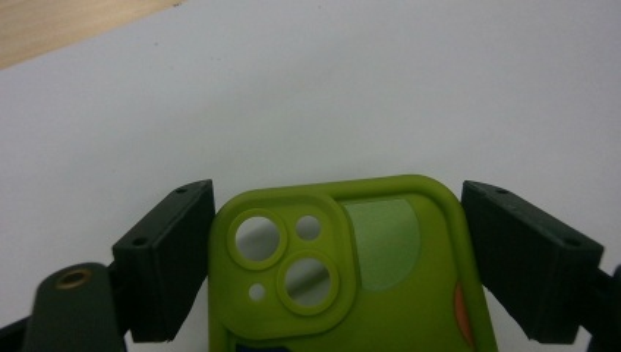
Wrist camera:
Q: How far away from the viewer does the case located at 381,292 sit?
A: Looks like 8.5 cm.
Q: Camera distance of point 254,19?
A: Estimated at 17.3 cm.
Q: How far is point 585,112 from me, looking through this camera?
A: About 15.1 cm from the camera.
Q: How far apart are the case located at 381,292 and point 233,28 in real space, point to point?
A: About 15.2 cm.
Q: In this image, is point 191,85 over 7.3 cm away from the camera?
A: Yes
